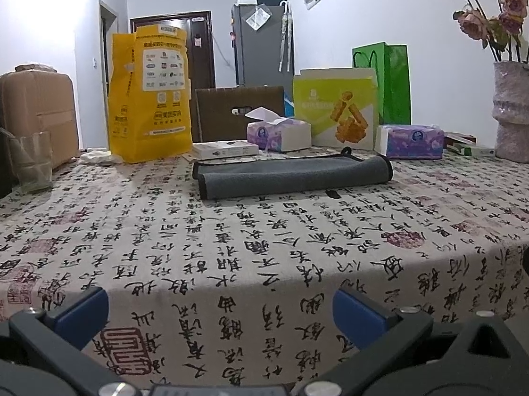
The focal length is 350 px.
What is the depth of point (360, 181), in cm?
49.6
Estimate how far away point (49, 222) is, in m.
0.422
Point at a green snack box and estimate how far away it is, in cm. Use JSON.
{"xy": [334, 113], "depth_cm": 81.4}
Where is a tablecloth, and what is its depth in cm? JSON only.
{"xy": [224, 247], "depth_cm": 32.9}
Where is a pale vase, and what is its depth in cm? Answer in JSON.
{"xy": [516, 111], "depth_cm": 59.0}
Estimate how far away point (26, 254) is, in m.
0.327
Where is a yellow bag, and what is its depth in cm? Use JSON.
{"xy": [151, 97], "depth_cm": 74.7}
